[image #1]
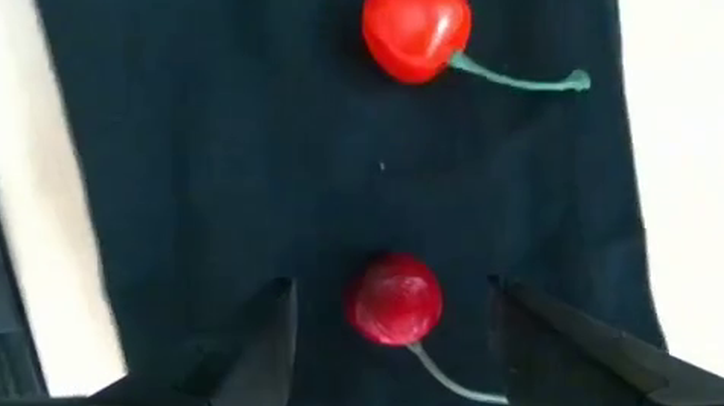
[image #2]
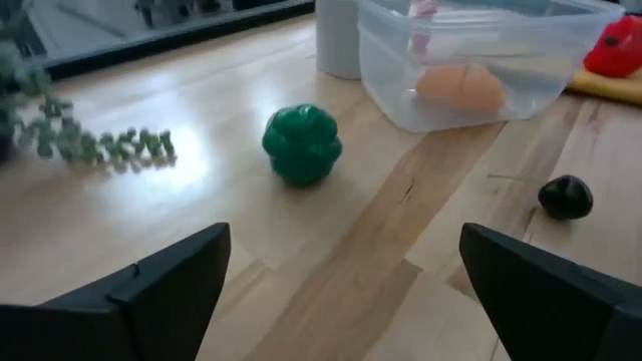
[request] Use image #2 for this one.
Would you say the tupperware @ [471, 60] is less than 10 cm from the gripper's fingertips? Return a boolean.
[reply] False
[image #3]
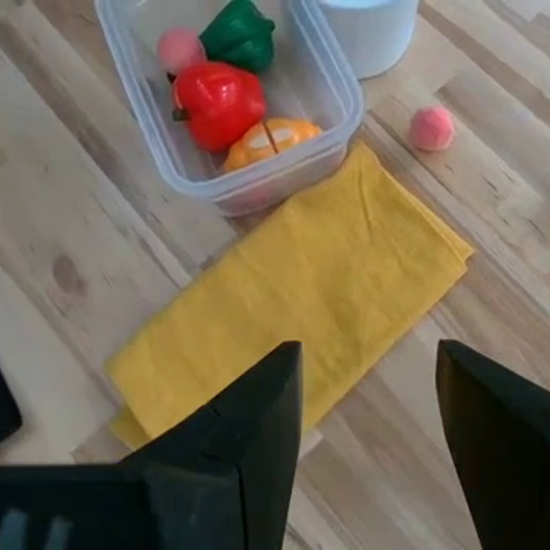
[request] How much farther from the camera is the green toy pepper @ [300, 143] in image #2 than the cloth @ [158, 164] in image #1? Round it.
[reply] 5 cm
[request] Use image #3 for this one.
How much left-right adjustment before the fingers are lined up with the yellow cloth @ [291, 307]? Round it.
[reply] Left by 4 cm
